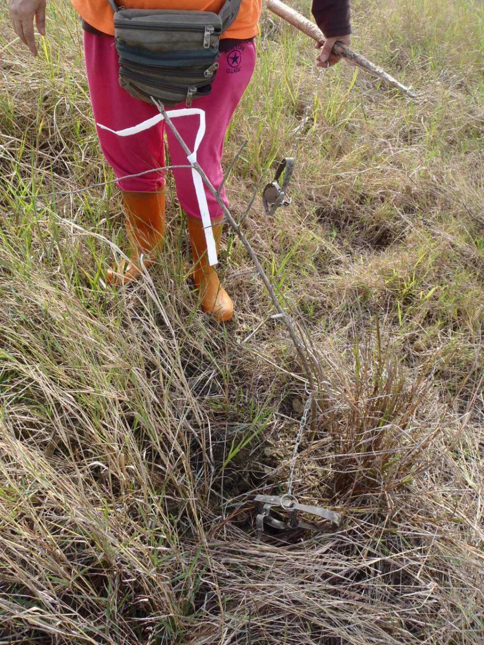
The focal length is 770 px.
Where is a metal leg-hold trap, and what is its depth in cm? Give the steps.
Location: (290, 513)
Endpoints: (255, 509), (341, 521)
Size in pixels = √((341 - 255)² + (521 - 509)²) = 87 px
Actual size ≈ 20.4 cm
Distance = focal length × actual size / size in pixels = 770 × 20.4 / 87 = 180.6 cm
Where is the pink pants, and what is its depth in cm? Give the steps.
Location: (152, 138)
Endpoints: (90, 94), (222, 144)
Size in pixels = √((222 - 90)² + (144 - 94)²) = 141 px
Actual size ≈ 37.2 cm
Distance = focal length × actual size / size in pixels = 770 × 37.2 / 141 = 203.1 cm
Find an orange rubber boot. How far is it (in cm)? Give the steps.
Location: (208, 272)
Endpoints: (197, 218), (220, 321)
Size in pixels = √((220 - 197)² + (321 - 218)²) = 106 px
Actual size ≈ 32.2 cm
Distance = focal length × actual size / size in pixels = 770 × 32.2 / 106 = 233.9 cm
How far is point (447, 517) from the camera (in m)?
1.883
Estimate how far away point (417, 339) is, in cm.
243.8
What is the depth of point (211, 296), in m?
2.349
